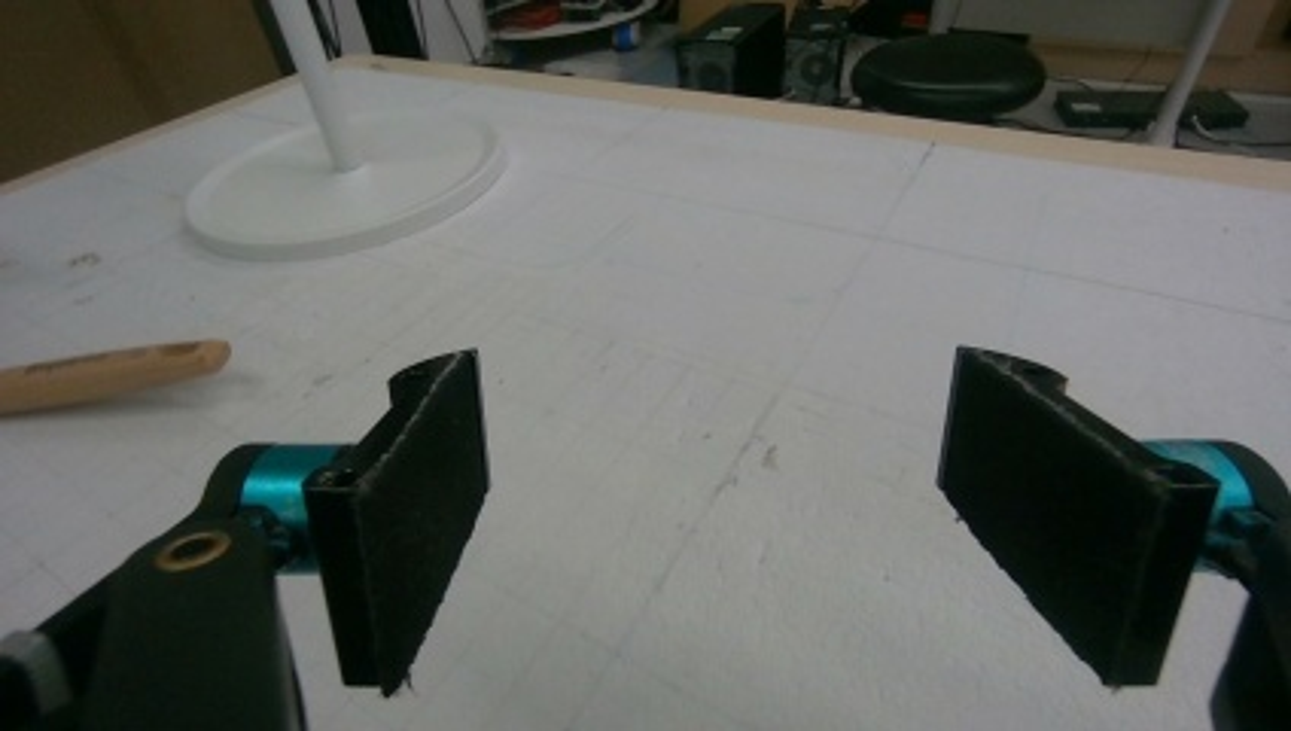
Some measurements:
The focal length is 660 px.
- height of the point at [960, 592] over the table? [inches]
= 0.0
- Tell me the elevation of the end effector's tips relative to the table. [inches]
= 4.2
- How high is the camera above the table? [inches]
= 7.3
